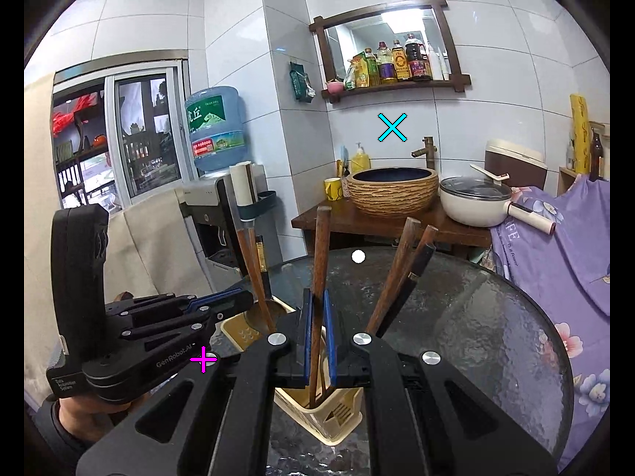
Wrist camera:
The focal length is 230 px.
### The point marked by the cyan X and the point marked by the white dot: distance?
76 cm

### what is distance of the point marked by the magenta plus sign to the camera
6 cm

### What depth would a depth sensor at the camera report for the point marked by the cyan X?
99 cm

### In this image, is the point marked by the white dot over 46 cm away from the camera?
Yes

